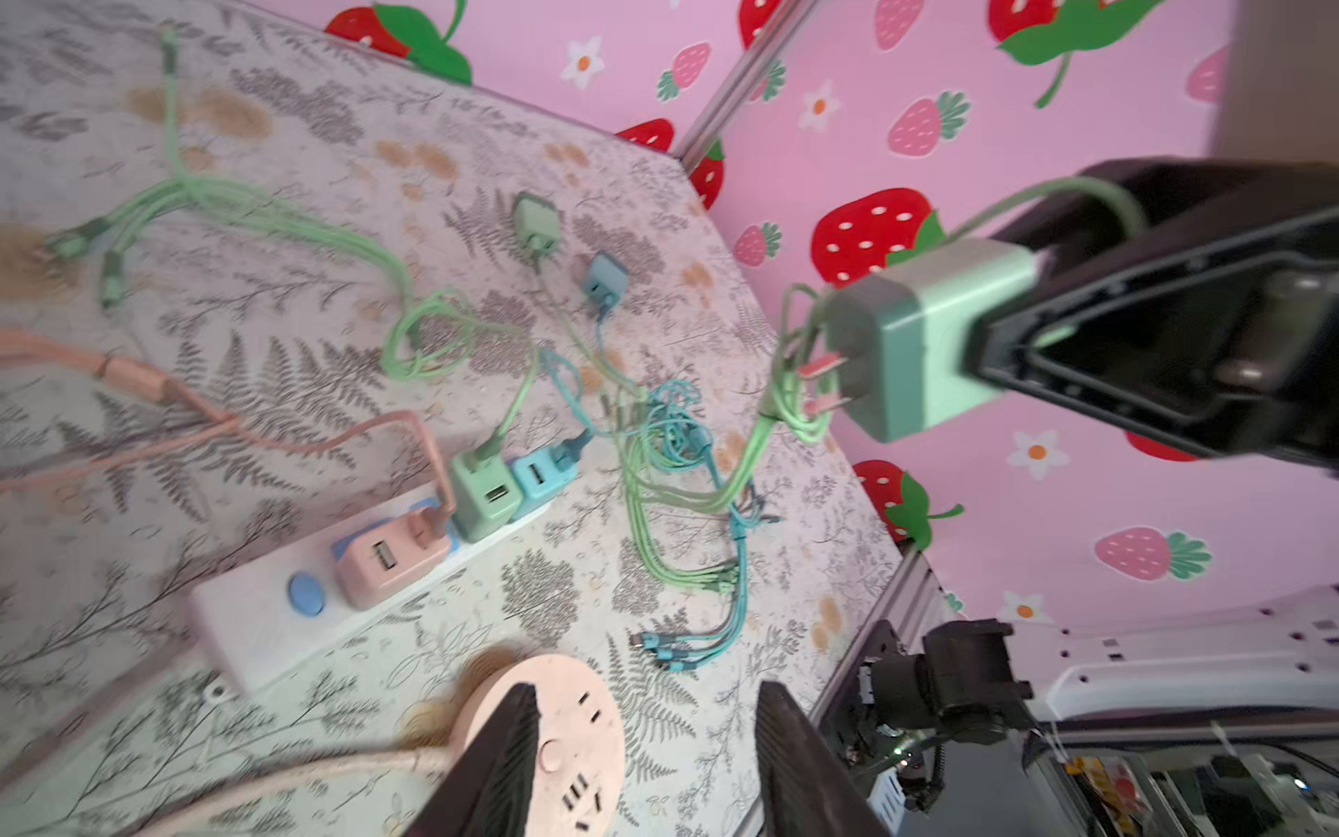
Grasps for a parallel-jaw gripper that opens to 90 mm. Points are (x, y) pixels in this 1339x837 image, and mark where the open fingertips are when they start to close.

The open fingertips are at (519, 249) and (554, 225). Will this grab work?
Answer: Yes

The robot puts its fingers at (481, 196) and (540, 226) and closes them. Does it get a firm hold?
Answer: No

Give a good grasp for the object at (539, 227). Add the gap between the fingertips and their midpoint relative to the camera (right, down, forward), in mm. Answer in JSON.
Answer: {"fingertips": [[507, 234], [562, 252]], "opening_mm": 60, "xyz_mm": [-115, -184, 471]}

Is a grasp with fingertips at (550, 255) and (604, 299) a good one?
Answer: No

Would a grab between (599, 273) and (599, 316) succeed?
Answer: No

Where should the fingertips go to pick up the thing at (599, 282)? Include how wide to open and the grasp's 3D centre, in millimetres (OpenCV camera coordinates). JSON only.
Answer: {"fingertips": [[575, 276], [623, 311]], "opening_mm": 62, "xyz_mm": [-54, -145, 500]}

